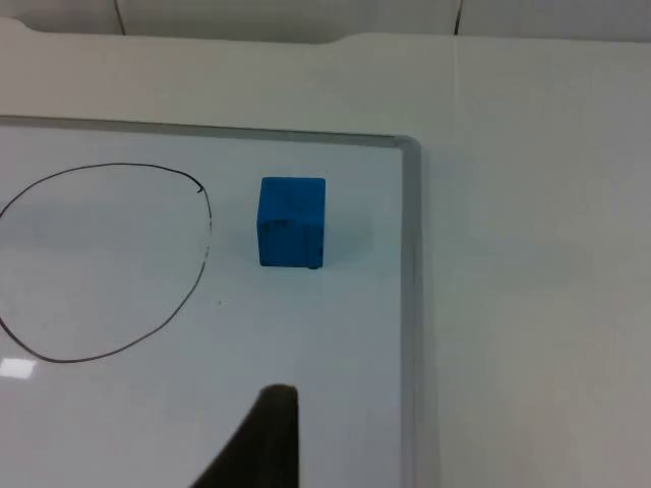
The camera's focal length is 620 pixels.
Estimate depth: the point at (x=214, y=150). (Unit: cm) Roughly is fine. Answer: 58
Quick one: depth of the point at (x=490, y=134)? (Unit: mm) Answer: 591
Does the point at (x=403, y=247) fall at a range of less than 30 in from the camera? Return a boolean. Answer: True
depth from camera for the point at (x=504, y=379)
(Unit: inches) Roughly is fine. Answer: 17
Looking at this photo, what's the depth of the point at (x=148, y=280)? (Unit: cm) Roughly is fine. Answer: 48
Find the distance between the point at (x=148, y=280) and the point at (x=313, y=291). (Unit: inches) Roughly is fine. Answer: 5
